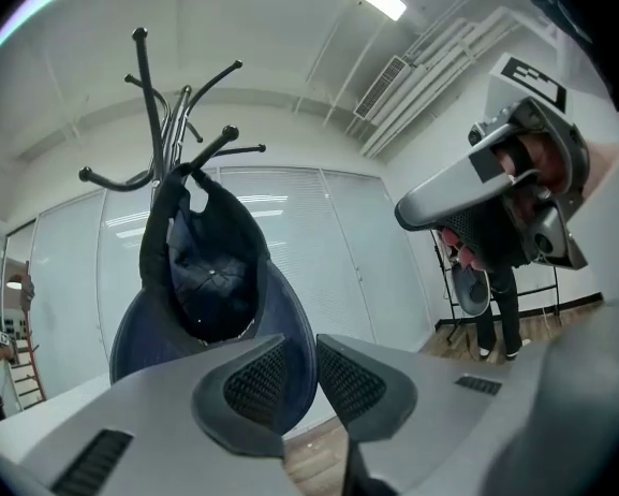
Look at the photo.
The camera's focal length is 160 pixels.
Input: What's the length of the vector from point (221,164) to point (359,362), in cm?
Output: It comes to 170.0cm.
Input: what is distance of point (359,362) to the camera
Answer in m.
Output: I'd say 0.066m.
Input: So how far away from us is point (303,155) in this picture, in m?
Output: Depth: 1.691m.
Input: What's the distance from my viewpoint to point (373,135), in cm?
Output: About 185.7cm.
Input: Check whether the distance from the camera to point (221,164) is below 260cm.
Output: yes
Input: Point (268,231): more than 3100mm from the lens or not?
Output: no
